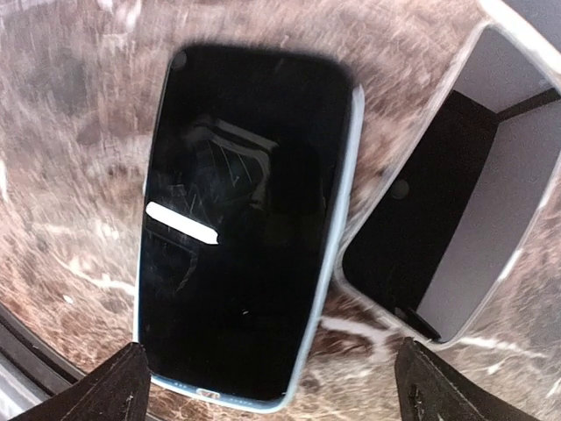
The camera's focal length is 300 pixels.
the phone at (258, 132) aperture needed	7.6 centimeters.
